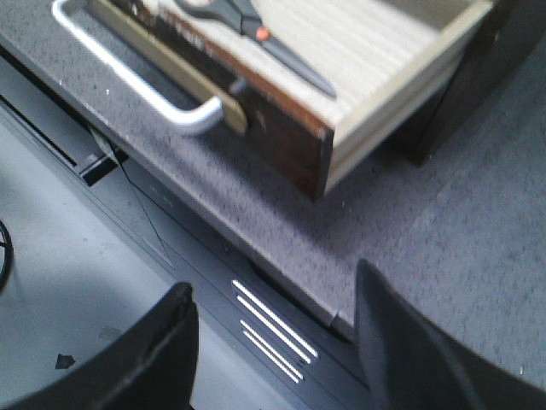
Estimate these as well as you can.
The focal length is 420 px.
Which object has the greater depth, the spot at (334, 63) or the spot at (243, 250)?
the spot at (243, 250)
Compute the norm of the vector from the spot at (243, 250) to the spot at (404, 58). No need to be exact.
22 centimetres
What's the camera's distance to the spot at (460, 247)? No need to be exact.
37 centimetres
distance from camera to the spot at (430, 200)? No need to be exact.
40 centimetres
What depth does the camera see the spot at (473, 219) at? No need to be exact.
39 centimetres
